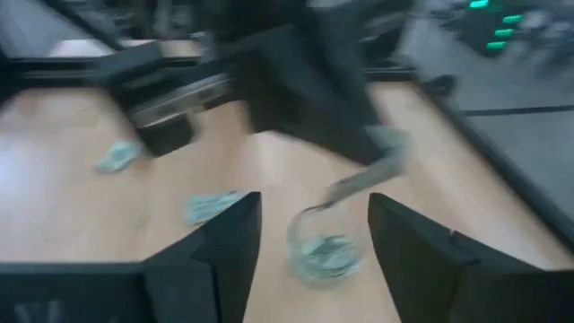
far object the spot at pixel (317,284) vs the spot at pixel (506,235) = The spot at pixel (506,235)
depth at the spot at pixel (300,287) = 28.5 centimetres
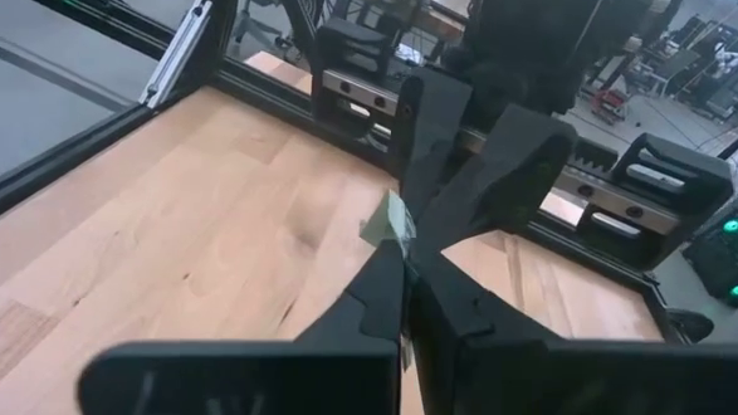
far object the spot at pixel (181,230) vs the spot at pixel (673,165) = The spot at pixel (181,230)
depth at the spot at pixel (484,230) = 17.6 centimetres
